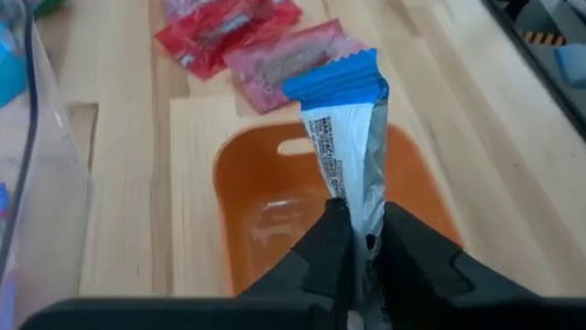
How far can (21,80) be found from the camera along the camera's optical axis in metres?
0.26

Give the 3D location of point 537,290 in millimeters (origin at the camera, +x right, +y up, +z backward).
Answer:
(148, -76, -219)

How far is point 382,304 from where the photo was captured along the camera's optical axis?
93mm

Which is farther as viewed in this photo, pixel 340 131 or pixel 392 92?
pixel 392 92

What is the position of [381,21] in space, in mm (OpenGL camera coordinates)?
(83, 135, -348)

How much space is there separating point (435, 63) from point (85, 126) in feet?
0.90

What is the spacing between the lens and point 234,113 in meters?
0.27

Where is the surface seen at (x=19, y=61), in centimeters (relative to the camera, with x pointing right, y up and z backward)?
(-17.7, 6.7, -26.2)

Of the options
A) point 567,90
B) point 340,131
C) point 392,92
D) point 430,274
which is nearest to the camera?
point 430,274

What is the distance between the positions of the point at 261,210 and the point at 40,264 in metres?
0.11

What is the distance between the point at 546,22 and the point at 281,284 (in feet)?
8.31

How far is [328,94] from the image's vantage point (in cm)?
9.4

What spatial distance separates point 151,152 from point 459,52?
0.903 ft

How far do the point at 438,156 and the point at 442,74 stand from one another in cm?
9.0

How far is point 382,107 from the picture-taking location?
88 mm

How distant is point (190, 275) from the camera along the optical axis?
207 millimetres

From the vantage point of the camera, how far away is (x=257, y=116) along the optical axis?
10.61 inches

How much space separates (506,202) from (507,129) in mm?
71

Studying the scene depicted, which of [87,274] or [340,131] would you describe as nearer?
[340,131]

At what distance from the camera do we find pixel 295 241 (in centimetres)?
21.8

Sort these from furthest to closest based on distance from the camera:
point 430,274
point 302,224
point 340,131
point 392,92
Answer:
1. point 392,92
2. point 302,224
3. point 340,131
4. point 430,274

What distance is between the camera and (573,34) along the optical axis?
194.4cm

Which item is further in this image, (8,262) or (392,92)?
(392,92)
